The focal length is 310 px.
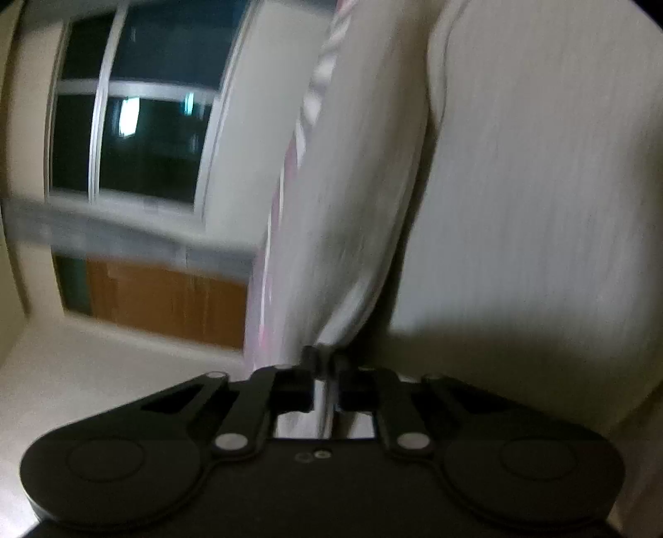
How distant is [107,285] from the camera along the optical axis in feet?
6.968

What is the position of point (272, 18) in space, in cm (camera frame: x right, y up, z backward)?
(-30.9, 148.2, -127.2)

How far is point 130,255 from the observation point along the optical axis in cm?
189.3

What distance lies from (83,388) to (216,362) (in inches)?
47.91

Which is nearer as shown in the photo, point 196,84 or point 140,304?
point 196,84

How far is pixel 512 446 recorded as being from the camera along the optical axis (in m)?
0.049

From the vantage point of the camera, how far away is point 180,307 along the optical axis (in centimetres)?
236.8

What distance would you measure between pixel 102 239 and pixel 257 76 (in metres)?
1.501

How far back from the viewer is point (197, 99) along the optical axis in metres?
1.556

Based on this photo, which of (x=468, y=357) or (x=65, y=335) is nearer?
(x=468, y=357)

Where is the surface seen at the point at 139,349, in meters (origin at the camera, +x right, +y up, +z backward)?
(-1.610, -0.602, -2.263)

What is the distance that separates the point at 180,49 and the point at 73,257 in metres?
1.815

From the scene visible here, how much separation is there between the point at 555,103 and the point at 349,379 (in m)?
0.115

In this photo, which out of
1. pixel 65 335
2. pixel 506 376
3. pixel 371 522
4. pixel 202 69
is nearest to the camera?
pixel 371 522

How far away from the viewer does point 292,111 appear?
162.5 cm

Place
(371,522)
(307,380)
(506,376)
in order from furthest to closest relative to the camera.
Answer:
(307,380), (506,376), (371,522)

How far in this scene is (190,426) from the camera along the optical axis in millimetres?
60

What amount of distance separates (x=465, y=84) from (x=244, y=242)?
2.118m

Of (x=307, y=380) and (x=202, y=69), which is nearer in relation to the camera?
(x=307, y=380)

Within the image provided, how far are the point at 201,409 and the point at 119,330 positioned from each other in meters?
2.932

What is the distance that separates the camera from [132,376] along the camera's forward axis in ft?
6.688

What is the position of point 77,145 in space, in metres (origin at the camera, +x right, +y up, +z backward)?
(-1.753, 0.942, -1.485)

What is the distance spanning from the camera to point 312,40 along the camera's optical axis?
137.0cm
